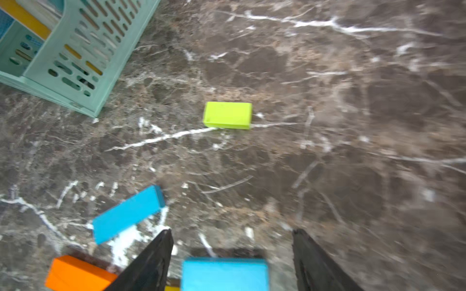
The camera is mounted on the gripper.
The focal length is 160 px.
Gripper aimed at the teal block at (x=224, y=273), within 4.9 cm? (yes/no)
No
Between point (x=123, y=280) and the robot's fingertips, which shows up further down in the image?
Point (x=123, y=280)
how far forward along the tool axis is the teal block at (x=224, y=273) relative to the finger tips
3.2 cm
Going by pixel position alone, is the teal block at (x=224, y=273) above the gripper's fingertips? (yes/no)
No
